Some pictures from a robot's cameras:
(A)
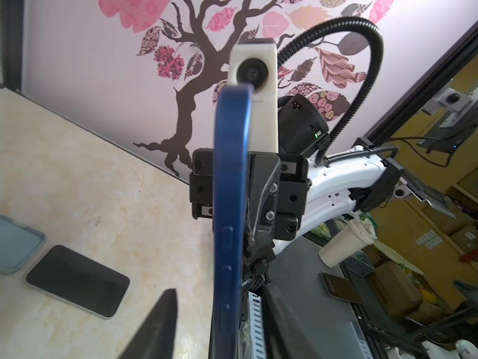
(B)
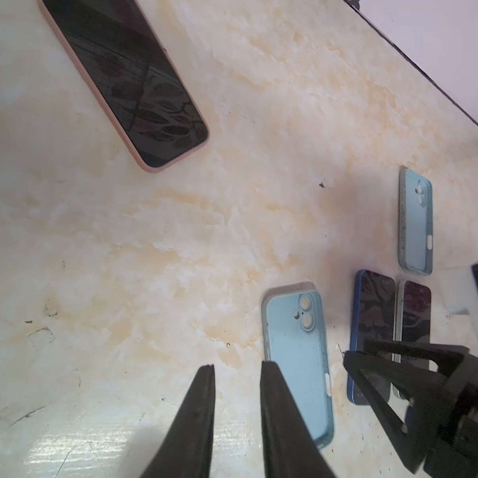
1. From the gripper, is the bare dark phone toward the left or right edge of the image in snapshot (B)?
Right
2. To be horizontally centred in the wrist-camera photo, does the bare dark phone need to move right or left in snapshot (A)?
Right
